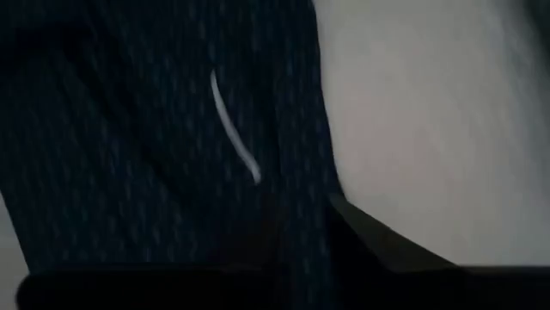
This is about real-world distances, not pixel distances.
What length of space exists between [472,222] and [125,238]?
0.256 metres

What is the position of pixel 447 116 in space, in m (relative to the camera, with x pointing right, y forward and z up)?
(0.124, 0.199, 0.028)

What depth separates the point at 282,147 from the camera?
8.10 inches

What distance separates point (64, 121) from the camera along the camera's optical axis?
0.229m

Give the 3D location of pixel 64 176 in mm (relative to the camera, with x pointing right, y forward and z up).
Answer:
(-173, 226, -16)

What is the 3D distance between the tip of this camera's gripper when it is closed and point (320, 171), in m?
0.097

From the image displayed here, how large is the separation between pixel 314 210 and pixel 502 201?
0.129m

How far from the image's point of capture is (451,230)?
193mm

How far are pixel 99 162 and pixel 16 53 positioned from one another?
118mm

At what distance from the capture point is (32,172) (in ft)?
0.749

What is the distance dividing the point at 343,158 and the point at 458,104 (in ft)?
0.296

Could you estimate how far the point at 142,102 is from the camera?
22.7 centimetres

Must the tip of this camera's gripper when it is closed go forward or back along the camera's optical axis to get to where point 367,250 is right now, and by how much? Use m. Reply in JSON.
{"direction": "back", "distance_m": 0.043}

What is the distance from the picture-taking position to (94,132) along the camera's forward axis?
225 millimetres

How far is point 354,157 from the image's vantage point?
0.206 m

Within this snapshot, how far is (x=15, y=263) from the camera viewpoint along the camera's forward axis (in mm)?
239

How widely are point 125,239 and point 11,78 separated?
0.168 meters

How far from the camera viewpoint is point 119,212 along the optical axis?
0.715 ft

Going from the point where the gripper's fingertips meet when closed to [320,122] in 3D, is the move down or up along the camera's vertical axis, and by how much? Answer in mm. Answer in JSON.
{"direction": "up", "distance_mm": 44}

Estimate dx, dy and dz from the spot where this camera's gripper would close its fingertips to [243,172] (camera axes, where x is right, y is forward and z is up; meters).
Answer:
(-0.035, 0.101, 0.006)

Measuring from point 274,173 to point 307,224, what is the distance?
43mm

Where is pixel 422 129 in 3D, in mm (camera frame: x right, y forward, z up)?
(107, 201, 19)
